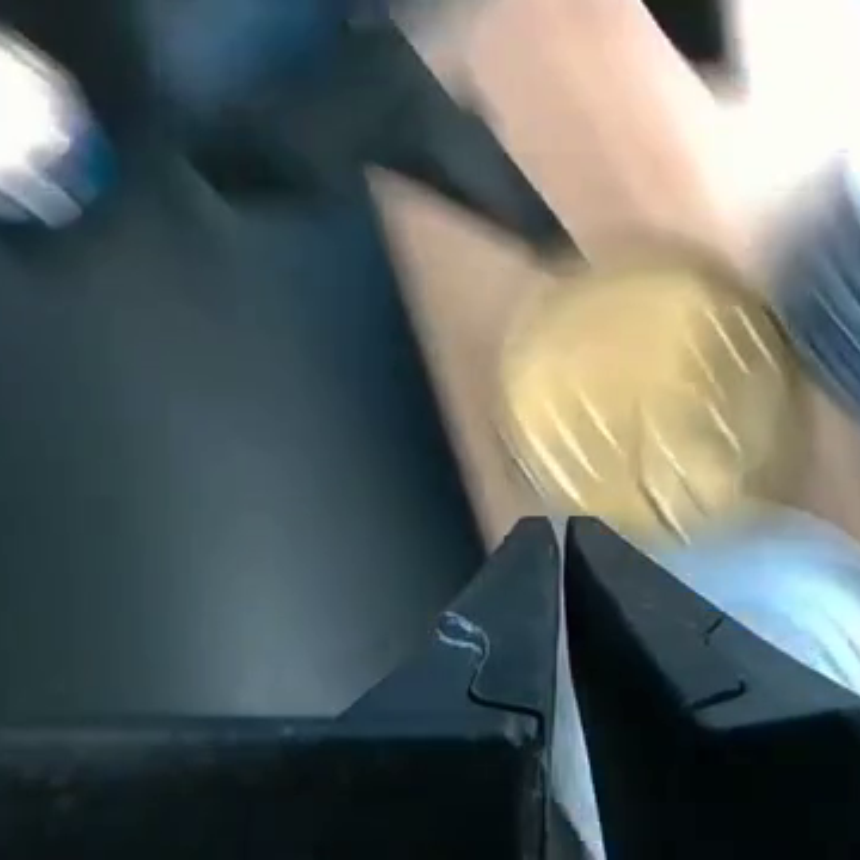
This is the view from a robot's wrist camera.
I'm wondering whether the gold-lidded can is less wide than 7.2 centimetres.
no
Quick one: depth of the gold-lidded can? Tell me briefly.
Somewhere near 25.0 centimetres.
